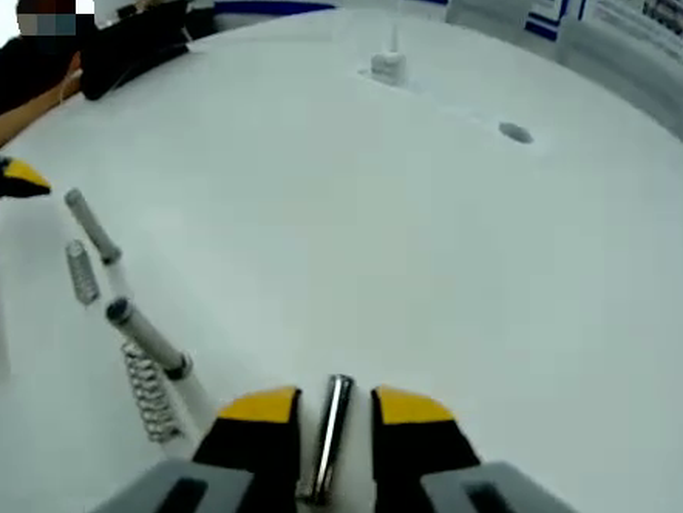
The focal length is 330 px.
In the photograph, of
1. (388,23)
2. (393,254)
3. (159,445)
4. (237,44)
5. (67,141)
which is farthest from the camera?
(388,23)

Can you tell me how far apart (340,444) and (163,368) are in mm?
88

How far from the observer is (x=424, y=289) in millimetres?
174

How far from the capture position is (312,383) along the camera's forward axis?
0.463 ft

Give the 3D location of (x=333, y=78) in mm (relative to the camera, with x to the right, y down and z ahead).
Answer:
(-10, -225, 366)

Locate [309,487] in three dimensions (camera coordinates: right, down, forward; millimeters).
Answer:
(-12, 95, 108)

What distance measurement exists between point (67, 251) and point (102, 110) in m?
0.323

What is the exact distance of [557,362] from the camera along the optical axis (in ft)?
0.469

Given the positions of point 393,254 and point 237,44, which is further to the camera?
point 237,44

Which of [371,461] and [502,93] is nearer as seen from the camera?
[371,461]

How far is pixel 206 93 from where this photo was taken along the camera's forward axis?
0.348 metres

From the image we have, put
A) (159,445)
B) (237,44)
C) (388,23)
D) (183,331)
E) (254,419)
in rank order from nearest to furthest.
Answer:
(254,419) < (159,445) < (183,331) < (237,44) < (388,23)

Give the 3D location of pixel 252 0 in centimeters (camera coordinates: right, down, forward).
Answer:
(-98.0, -279.7, 266.0)

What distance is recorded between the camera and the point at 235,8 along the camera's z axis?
292.5 centimetres

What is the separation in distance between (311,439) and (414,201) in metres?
0.163

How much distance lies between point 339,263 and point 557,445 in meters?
0.158

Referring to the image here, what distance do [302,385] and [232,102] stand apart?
1.027 feet

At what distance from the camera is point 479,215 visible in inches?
8.36

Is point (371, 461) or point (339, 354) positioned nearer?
point (371, 461)

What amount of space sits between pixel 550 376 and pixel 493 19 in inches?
72.89

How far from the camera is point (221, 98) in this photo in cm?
33.5

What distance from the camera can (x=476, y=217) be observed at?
211 mm

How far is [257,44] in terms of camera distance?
49.7 cm
